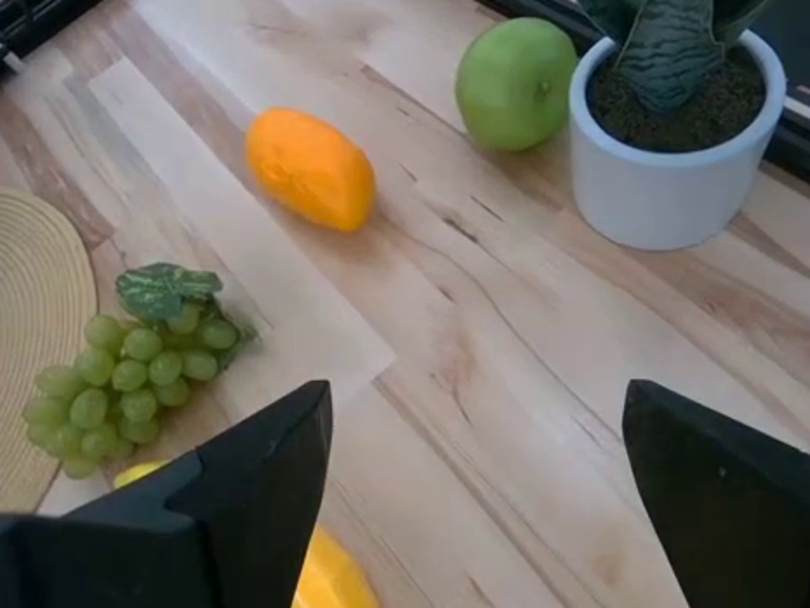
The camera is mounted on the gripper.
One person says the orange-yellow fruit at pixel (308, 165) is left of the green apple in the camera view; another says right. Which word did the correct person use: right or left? left
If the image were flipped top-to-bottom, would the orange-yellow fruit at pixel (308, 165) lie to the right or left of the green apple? left
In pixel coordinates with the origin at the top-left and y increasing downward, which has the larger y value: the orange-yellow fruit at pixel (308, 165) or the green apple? the orange-yellow fruit
